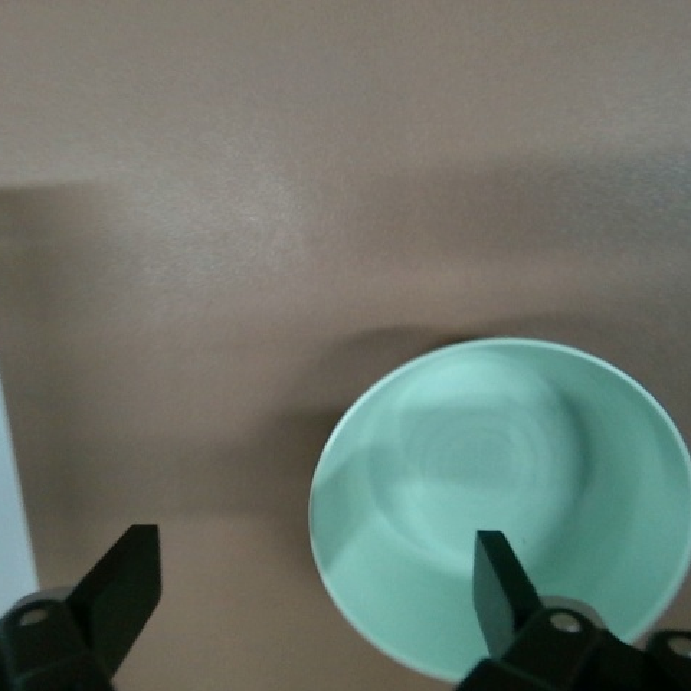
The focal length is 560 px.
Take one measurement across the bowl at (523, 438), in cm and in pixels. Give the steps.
Real size ~ 12.1 cm
Opposite edges: (311, 544), (690, 460)
Size in pixels = sqrt((690 - 311)**2 + (544 - 460)**2) = 388 px
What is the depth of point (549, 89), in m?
0.186
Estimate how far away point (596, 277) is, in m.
0.198
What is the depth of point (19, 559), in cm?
24.2
